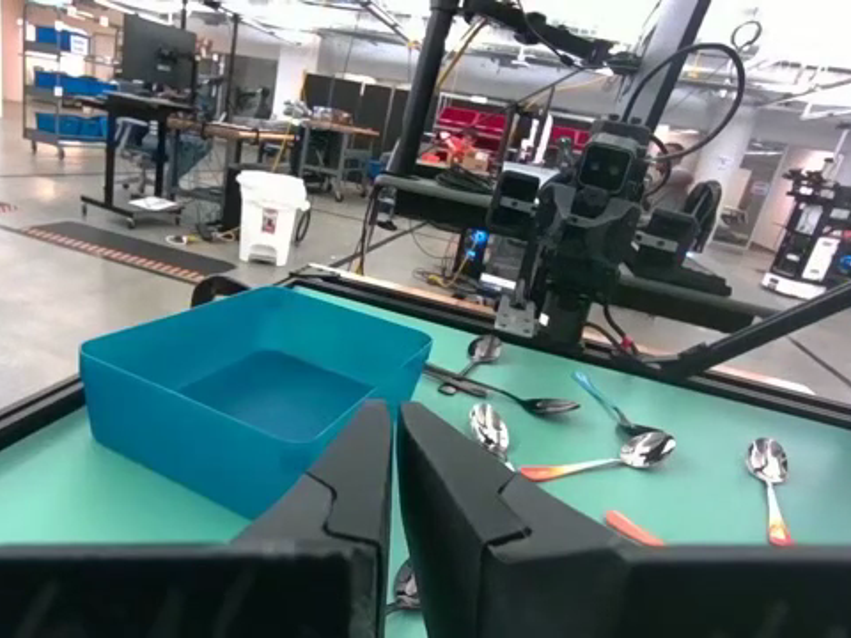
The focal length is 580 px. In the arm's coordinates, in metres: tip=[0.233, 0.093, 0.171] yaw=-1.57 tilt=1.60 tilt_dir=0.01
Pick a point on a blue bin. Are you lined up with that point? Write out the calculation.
Blue bin: at (257, 399)
Spot straight below the gripper: below the picture
Error right in the picture ≈ -0.058 m
Error up in the picture ≈ 0.350 m
Picture right, in the arm's axes = (cos(yaw), sin(yaw)) = (cos(-1.57), sin(-1.57)) = (0.001, -1.000)
Picture up, in the arm's axes = (-sin(yaw), cos(yaw)) = (1.000, 0.001)
Move = error right × picture right + error up × picture up = -0.058 × (0.001, -1.000) + 0.350 × (1.000, 0.001) = (0.350, 0.058) m
Target = tip + move = (0.233, 0.093) + (0.350, 0.058) = (0.583, 0.151) m
Length of the move = √(0.350² + 0.058²) = 0.355 m
Lined up (within 0.02 m)? 0.355 ≥ 0.02, so no
